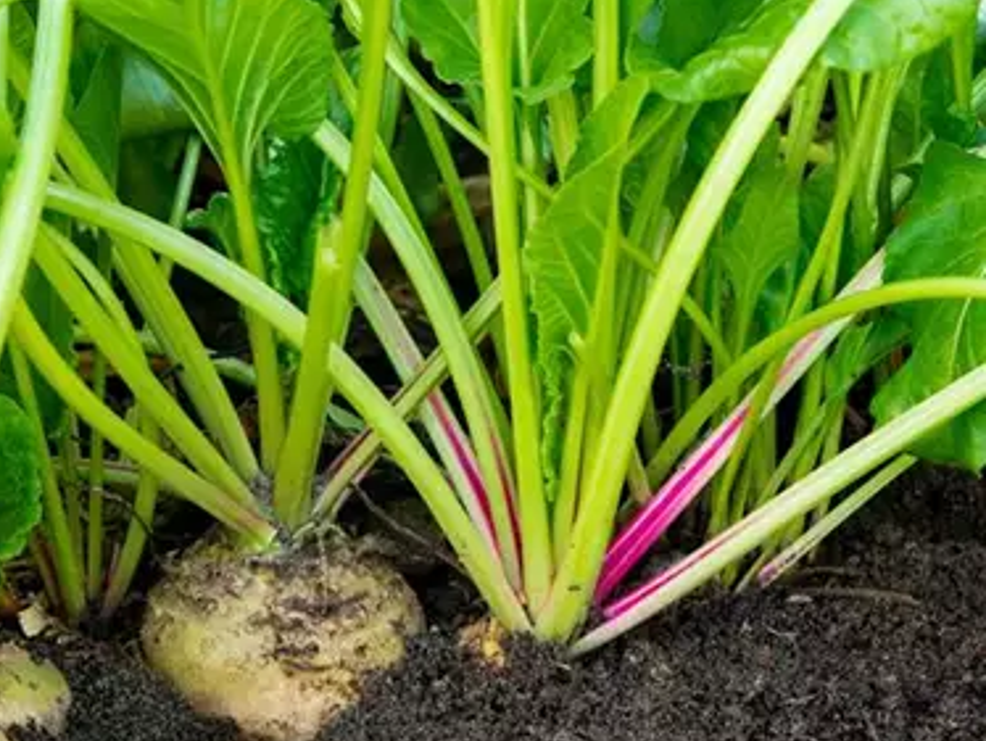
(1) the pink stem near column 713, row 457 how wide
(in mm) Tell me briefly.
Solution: Around 12 mm, I'd say.
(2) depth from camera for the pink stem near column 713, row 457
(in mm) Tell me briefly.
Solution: 1164 mm from the camera.
